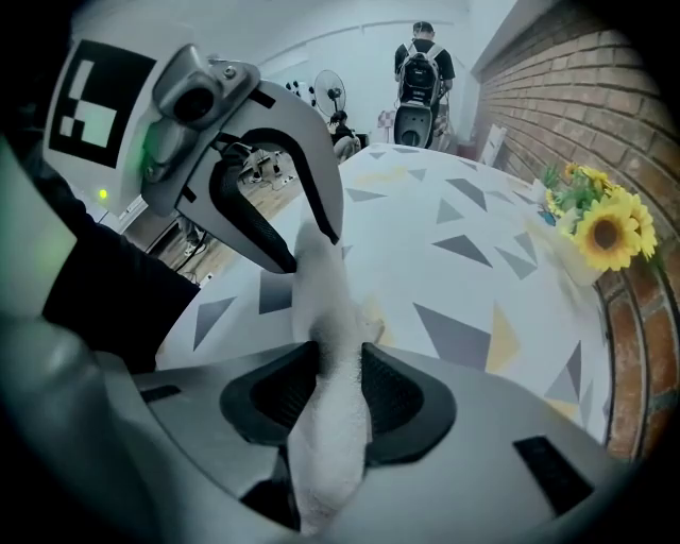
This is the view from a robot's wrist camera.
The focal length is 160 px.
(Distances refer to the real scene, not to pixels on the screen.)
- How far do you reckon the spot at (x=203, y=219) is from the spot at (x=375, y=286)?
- 15.2 centimetres
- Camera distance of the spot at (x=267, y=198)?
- 182.6 centimetres
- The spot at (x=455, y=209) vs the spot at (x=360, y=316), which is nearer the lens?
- the spot at (x=360, y=316)
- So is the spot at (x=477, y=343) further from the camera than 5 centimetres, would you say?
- yes
